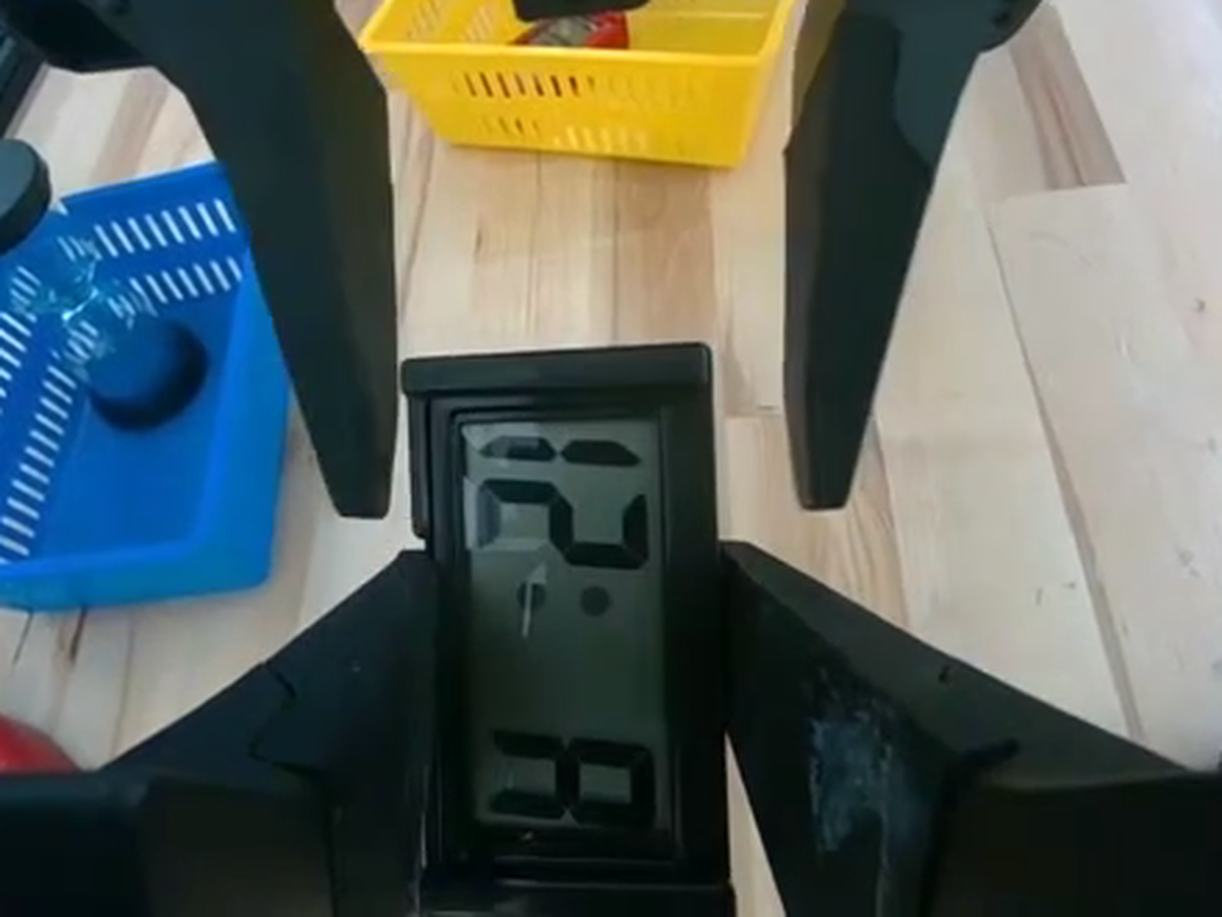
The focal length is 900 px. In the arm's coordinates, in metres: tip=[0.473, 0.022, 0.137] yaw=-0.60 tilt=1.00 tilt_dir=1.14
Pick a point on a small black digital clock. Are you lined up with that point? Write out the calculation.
Small black digital clock: at (562, 518)
Spot straight below the gripper: (583, 582)
Error right in the picture ≈ 0.001 m
Error up in the picture ≈ 0.002 m
Picture right, in the arm's axes = (cos(yaw), sin(yaw)) = (cos(-0.60), sin(-0.60)) = (0.825, -0.565)
Picture up, in the arm's axes = (-sin(yaw), cos(yaw)) = (0.565, 0.825)
Move = error right × picture right + error up × picture up = 0.001 × (0.825, -0.565) + 0.002 × (0.565, 0.825) = (0.002, 0.001) m
New position = tip + move = (0.473, 0.022) + (0.002, 0.001) = (0.475, 0.023) m
Distance to move = √(0.002² + 0.001²) = 0.002 m
Lined up (within 0.02 m)? 0.002 < 0.02, so yes
